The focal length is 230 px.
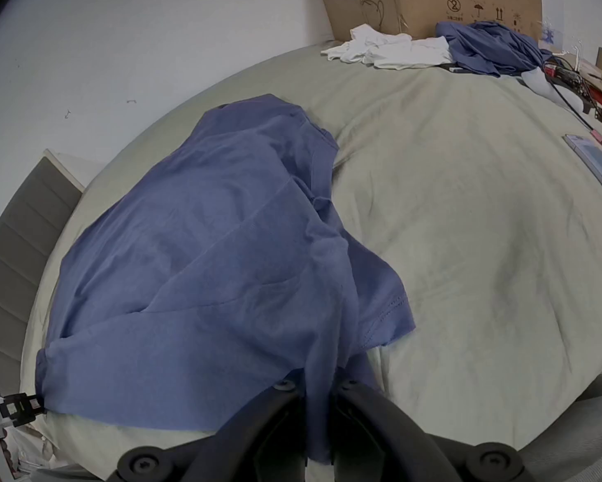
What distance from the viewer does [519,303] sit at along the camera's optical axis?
91 mm

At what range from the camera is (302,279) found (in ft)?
0.480

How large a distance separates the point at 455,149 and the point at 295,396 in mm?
226

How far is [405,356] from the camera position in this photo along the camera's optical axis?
4.02 inches

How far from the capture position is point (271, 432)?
55mm

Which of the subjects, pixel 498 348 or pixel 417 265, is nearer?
pixel 498 348

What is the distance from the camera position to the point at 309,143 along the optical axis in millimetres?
221

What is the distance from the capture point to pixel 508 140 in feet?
0.531

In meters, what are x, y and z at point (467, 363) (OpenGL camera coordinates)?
(0.084, -0.061, -0.087)

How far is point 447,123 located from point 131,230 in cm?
38.8

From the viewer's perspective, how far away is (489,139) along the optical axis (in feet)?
0.556

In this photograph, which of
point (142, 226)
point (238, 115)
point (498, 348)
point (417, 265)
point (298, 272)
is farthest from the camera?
point (238, 115)

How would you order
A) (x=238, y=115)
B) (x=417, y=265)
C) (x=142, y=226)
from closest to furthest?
(x=417, y=265) < (x=142, y=226) < (x=238, y=115)

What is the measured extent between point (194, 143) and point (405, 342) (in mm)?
348

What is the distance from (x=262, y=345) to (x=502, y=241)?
170 mm

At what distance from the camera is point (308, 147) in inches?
8.56

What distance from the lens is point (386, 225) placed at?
152mm

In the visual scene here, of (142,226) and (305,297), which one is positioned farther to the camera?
(142,226)

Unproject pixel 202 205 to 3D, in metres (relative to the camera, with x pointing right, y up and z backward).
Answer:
(-0.100, 0.038, -0.225)

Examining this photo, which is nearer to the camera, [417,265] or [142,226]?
[417,265]

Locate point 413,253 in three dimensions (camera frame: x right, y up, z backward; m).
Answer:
(0.069, -0.007, -0.133)

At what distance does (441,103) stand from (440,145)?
0.341 ft

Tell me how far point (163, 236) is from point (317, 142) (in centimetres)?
18.3
